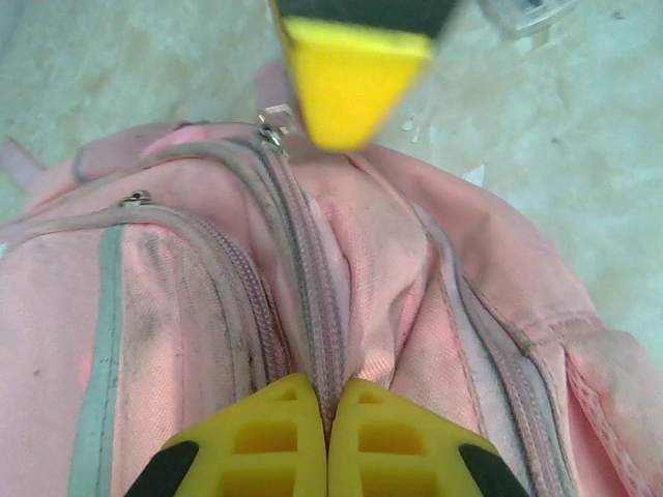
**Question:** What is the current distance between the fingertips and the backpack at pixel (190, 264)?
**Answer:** 5.9cm.

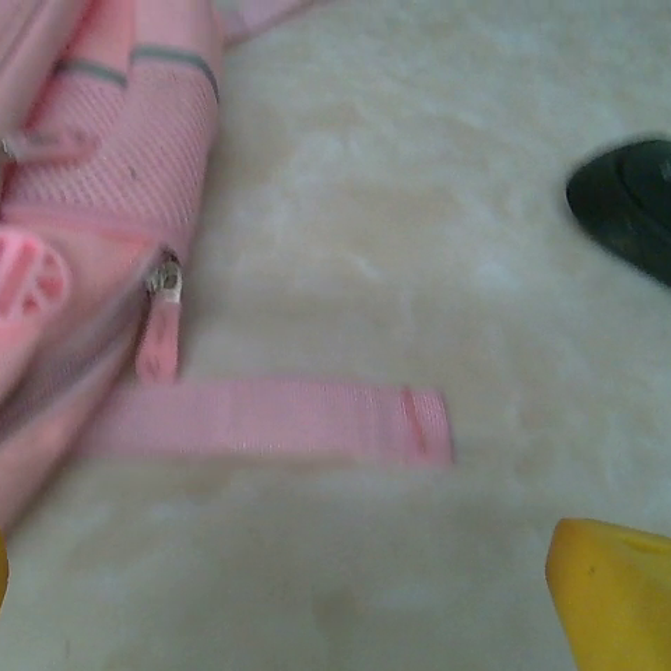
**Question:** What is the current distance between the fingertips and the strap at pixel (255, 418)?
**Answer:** 8.6cm.

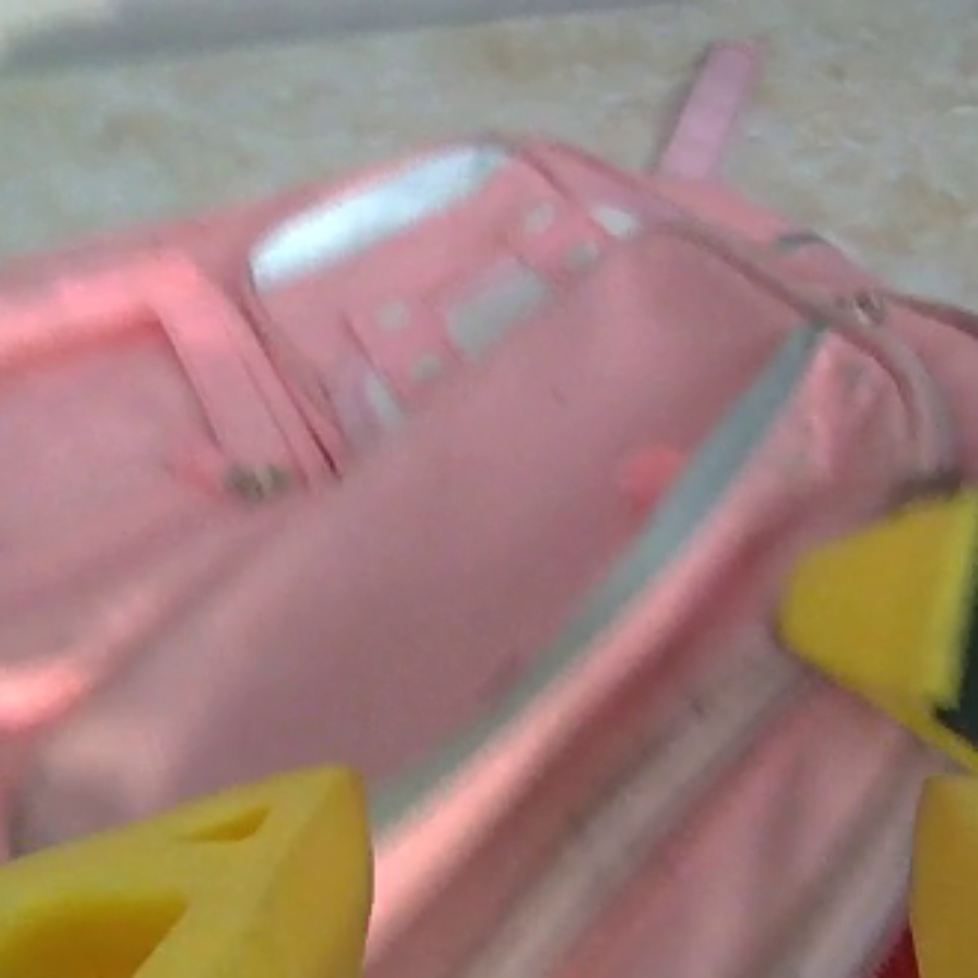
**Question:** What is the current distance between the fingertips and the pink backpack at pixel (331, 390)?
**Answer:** 30.5cm.

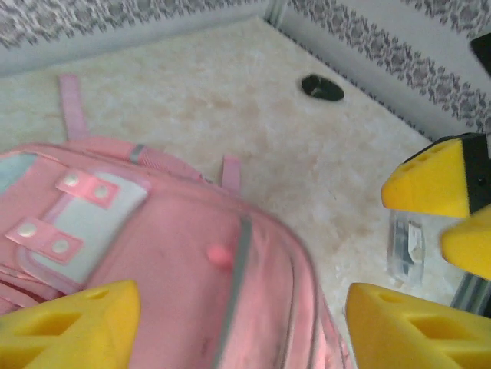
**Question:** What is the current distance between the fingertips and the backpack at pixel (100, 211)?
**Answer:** 22.9cm.

